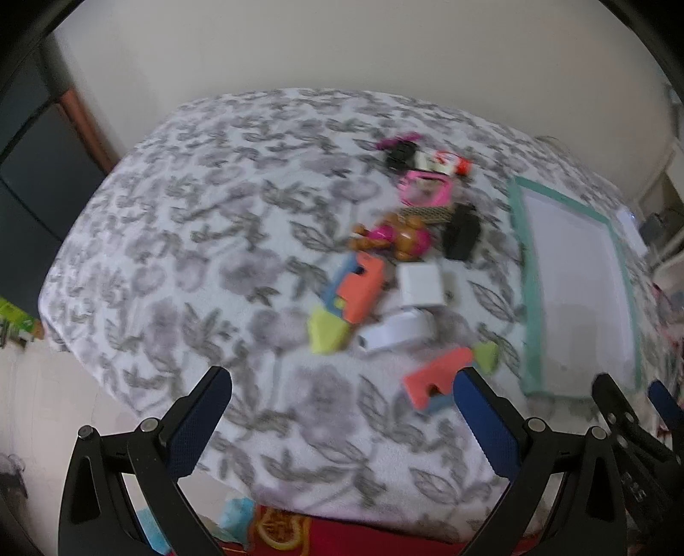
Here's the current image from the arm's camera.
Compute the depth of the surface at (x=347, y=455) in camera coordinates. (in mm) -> That's 197 millimeters.
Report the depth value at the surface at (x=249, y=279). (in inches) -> The surface at (x=249, y=279) sits about 10.7 inches away.
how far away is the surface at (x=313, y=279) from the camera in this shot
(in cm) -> Estimated at 26.7 centimeters.
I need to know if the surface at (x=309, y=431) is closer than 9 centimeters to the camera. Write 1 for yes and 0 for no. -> 0
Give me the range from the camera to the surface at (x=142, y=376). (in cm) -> Looks like 22.8 centimeters.
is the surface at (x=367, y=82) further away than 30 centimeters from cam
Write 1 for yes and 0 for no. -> 1
